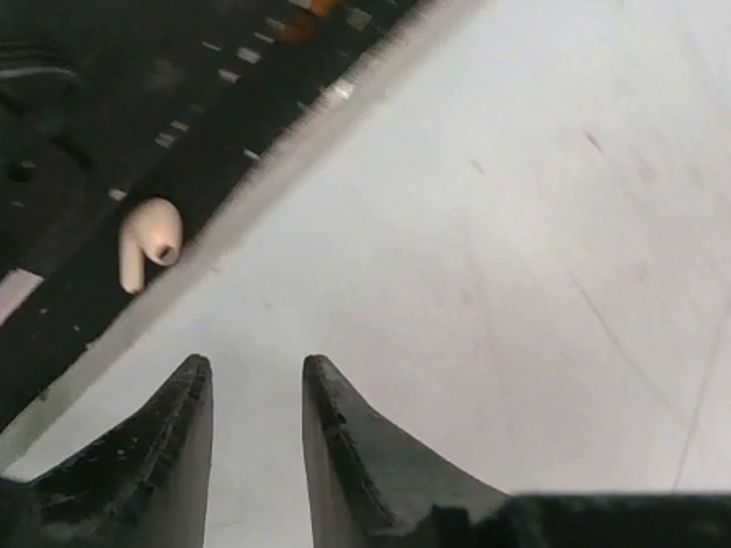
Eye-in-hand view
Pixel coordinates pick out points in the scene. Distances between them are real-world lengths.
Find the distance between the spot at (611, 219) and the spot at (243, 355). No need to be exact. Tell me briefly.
Straight-line distance, the spot at (611, 219) to the spot at (243, 355): 12cm.
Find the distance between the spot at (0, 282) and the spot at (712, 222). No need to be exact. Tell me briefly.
Straight-line distance, the spot at (0, 282) to the spot at (712, 222): 22cm.
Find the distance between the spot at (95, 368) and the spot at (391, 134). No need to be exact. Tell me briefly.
Straight-line distance, the spot at (95, 368) to the spot at (391, 134): 11cm.
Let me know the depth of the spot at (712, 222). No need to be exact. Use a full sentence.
The image puts the spot at (712, 222) at a depth of 25cm.
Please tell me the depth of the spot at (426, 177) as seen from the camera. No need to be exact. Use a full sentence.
The spot at (426, 177) has a depth from the camera of 20cm.
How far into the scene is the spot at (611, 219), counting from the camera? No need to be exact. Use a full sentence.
Looking through the camera, the spot at (611, 219) is about 23cm away.
